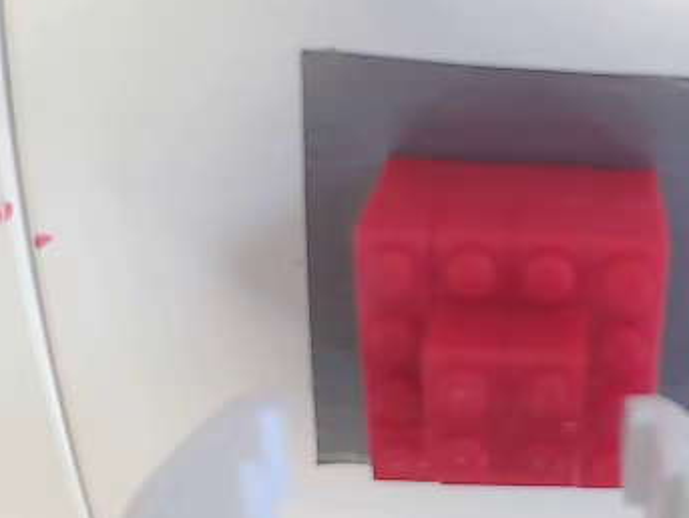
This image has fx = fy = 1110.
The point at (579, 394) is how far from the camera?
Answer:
Maybe 4.3 in.
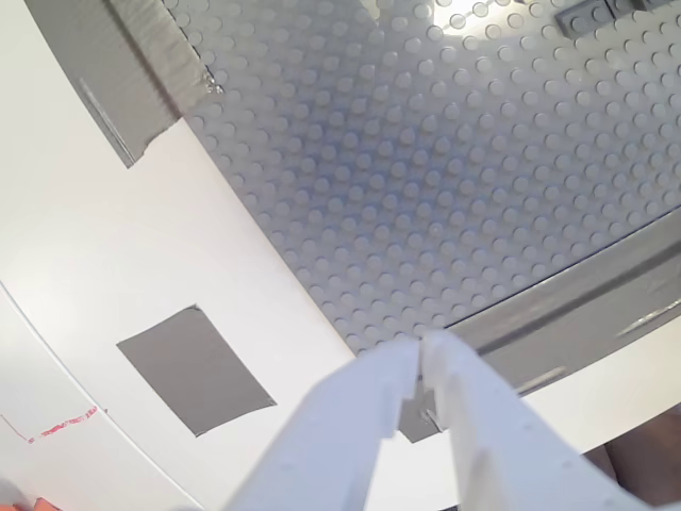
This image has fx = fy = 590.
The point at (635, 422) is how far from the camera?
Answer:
Maybe 9.2 in.
